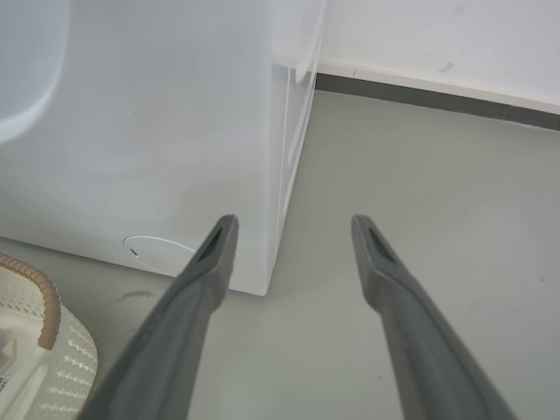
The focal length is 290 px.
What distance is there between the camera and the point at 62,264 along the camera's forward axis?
16.93 inches

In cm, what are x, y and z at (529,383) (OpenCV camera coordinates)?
(33.2, 23.1, 35.8)

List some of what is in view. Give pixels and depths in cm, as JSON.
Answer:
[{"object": "washing machine", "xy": [93, 145], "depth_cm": 21.0}]

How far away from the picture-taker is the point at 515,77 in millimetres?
638

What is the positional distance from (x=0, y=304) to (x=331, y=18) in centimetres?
77.1

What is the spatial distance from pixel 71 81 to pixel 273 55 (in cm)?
12.2

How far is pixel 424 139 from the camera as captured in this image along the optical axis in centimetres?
66.5

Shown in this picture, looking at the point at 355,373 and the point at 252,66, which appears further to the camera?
the point at 355,373

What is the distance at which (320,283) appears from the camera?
1.451 feet

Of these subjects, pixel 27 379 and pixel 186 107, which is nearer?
pixel 186 107

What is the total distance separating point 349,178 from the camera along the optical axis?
0.581 meters

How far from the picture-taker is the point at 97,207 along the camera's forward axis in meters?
0.284

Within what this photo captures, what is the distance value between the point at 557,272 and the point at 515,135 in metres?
0.392

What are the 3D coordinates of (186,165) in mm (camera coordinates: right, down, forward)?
(-66, -32, 208)

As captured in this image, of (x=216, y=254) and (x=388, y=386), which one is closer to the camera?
(x=216, y=254)

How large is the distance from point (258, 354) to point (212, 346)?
62 mm

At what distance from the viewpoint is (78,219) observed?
1.024ft

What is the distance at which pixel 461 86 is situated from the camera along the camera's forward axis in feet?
2.211
